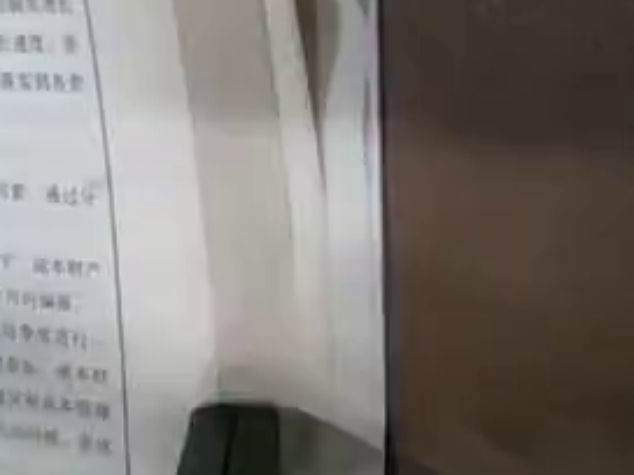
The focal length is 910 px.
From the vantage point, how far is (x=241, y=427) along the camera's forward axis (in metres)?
0.144

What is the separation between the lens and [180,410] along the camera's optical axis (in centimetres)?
15.6

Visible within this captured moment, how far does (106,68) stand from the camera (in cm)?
14.2

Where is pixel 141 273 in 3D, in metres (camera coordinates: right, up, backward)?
(-0.029, -0.006, -0.151)

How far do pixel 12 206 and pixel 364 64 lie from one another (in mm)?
71

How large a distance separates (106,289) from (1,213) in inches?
0.97

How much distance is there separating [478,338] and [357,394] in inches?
0.94

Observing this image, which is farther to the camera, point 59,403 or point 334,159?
point 59,403

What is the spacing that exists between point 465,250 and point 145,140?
2.12 inches

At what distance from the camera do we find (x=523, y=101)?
11.3cm

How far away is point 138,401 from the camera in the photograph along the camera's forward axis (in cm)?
15.9

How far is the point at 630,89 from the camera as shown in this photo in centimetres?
10.3

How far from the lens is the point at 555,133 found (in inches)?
4.36

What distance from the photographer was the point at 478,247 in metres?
0.123

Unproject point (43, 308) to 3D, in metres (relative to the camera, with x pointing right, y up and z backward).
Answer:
(-0.049, -0.012, -0.162)

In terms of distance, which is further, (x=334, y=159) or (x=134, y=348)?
(x=134, y=348)

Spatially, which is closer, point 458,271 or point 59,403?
point 458,271

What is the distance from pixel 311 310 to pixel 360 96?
36 millimetres

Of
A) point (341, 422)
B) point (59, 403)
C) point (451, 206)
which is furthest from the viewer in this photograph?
point (59, 403)

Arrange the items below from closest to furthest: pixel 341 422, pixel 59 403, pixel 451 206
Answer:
pixel 451 206 → pixel 341 422 → pixel 59 403

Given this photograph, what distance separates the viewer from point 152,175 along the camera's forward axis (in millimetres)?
144

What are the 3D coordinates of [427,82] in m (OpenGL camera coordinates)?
(0.015, 0.021, -0.122)
